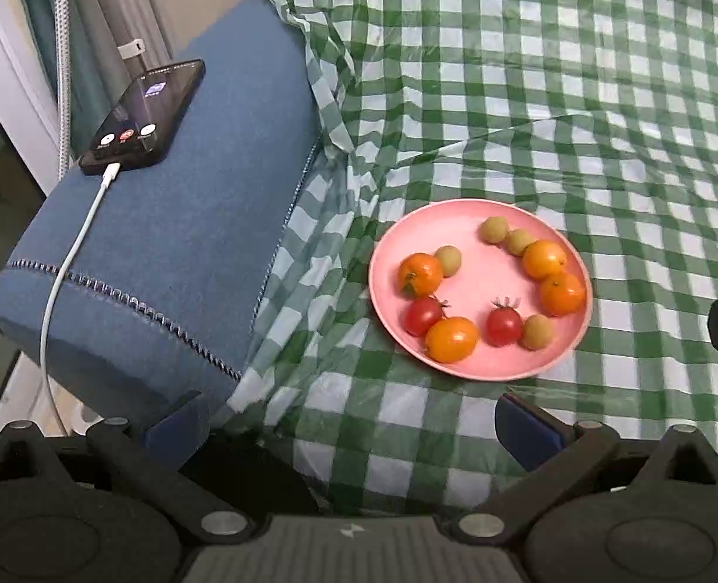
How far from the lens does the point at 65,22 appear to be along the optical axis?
18.80 inches

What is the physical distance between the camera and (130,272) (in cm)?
24.1

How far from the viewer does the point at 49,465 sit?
0.065 meters

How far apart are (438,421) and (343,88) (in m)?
0.441

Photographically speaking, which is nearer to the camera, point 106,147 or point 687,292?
point 106,147

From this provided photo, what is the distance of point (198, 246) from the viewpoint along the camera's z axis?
277mm

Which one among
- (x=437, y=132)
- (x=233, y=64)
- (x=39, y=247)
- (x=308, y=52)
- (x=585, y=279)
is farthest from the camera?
(x=437, y=132)

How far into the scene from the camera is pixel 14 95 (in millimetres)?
690

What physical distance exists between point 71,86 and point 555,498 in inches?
35.28

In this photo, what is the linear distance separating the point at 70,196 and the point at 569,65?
0.652m

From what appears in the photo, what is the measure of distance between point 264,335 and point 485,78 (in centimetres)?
48.2

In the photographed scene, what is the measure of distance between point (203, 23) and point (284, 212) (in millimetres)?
783

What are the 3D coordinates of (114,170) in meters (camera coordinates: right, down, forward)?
(-0.175, -0.086, 0.270)

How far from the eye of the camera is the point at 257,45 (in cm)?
42.3

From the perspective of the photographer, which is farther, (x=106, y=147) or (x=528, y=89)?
(x=528, y=89)

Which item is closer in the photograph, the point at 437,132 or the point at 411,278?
the point at 411,278

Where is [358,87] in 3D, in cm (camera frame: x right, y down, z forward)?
(0.0, -28.5, 56.7)

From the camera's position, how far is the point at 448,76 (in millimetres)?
562

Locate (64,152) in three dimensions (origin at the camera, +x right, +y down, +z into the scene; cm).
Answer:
(-50.8, -24.0, 60.4)

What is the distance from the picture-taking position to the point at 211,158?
1.022 feet

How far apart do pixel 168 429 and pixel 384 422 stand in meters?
0.233

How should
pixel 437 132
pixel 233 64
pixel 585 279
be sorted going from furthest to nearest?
pixel 437 132, pixel 233 64, pixel 585 279

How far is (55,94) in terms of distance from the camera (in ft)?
2.280
